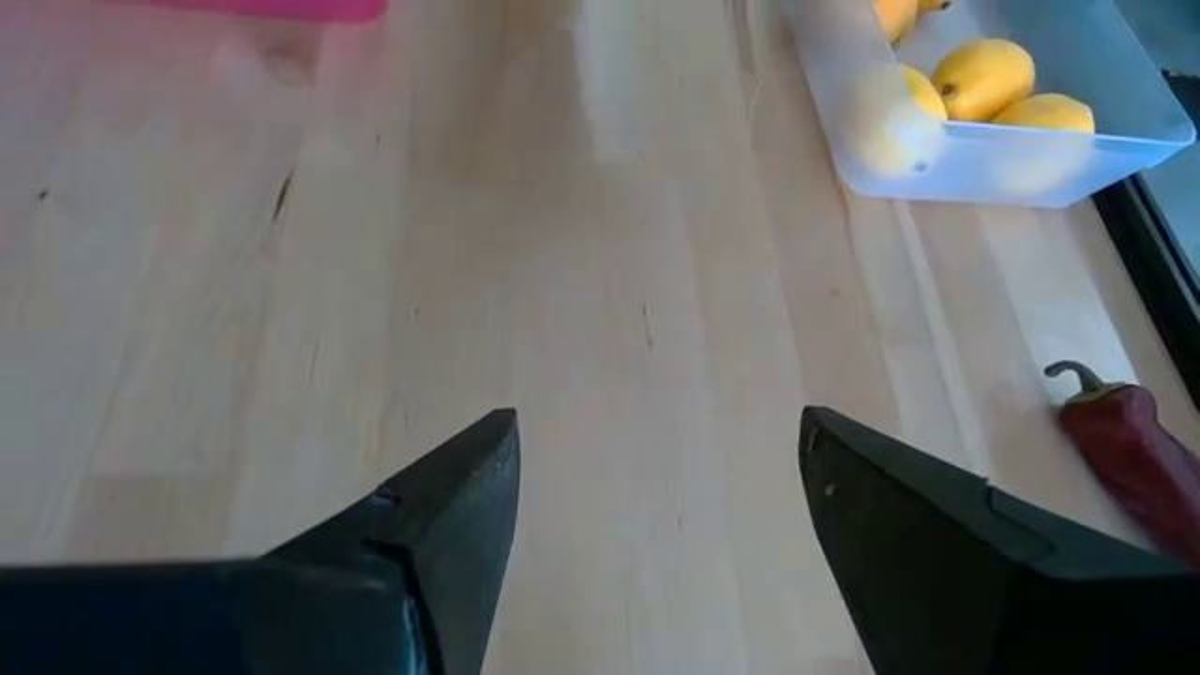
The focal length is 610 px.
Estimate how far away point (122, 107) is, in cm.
26.9
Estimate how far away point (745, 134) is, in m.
0.350
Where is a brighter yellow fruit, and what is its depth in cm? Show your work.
Location: (985, 72)
Endpoints: (964, 45), (1003, 107)
Apparent size = √((1003 - 964)² + (107 - 45)²) = 73 px
Actual size ≈ 4.5 cm
Depth = focal length · actual size / apparent size = 610 · 4.5 / 73 = 37.6 cm
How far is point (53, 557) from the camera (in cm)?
19.5
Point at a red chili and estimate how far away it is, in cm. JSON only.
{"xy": [1144, 465], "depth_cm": 27.7}
